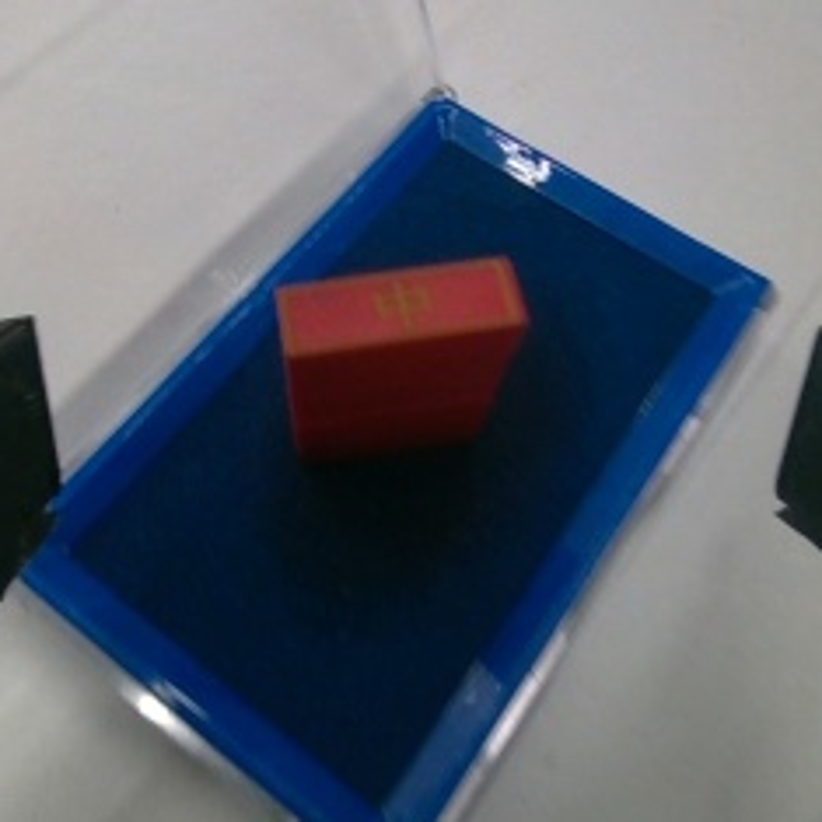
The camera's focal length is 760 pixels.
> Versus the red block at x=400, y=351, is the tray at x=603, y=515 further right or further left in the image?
right
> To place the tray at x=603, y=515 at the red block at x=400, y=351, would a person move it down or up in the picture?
up
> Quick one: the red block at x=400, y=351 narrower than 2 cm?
no
